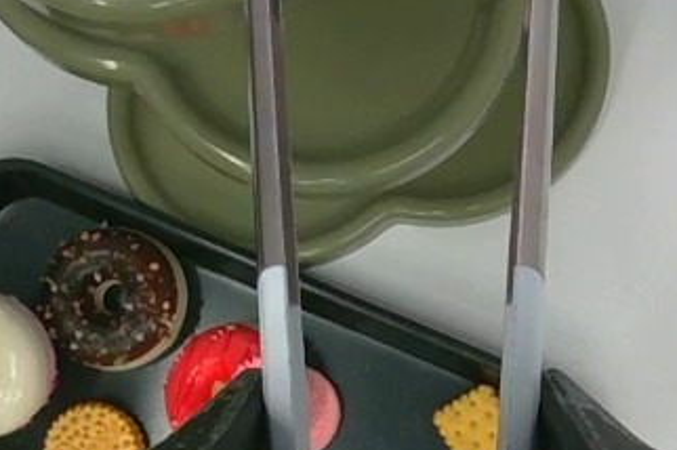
The real width of the chocolate donut located at (116, 280) is roughly 67 mm.
